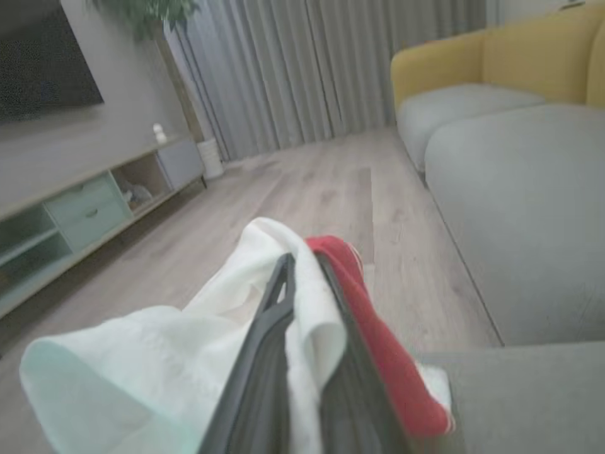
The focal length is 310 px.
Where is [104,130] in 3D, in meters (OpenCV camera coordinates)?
(-1.472, -0.720, 2.280)

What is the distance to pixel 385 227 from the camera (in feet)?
4.55

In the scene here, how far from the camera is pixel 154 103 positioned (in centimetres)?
284.2

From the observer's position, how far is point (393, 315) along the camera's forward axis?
2.944ft

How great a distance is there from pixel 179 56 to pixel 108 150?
1636 mm

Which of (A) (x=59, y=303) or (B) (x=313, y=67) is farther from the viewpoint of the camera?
(B) (x=313, y=67)

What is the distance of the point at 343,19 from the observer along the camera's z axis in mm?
3044

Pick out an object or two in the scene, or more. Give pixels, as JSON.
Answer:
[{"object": "garment", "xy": [170, 353]}, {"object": "soft red-and-white fabric jersey", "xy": [384, 340]}]

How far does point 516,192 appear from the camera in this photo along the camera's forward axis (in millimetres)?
635

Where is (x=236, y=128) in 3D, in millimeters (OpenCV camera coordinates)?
(-780, -1161, 3692)

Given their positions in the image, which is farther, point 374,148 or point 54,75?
point 374,148

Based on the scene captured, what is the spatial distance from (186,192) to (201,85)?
1419 mm

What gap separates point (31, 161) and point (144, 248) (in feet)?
2.63

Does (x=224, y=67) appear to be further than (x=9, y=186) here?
Yes

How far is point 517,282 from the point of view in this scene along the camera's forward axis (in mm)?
509

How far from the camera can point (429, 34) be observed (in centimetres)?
298.2

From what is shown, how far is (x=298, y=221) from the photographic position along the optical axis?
5.519ft

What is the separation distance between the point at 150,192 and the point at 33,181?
0.76 m
